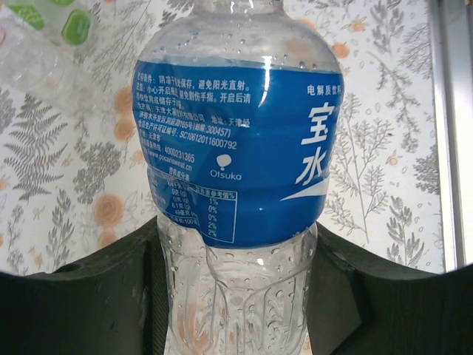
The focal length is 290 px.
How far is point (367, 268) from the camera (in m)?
0.073
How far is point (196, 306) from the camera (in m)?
0.100
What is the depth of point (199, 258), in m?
0.089
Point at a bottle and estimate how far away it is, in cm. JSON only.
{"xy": [239, 84], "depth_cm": 6.1}
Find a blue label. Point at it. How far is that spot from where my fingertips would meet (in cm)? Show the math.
Where the fingertips would meet: pixel (236, 214), depth: about 14.9 cm
Blue label: pixel (237, 140), depth: about 6.4 cm
Forward = object depth - fingertip depth = 6.4 - 14.9 = -8.5 cm
Right of the fingertips: about 0.0 cm
Down from the fingertips: about -2.7 cm
Total distance = sqrt(forward^2 + right^2 + down^2) = sqrt((-8.5)^2 + 0.0^2 + (-2.7)^2) = 8.9 cm
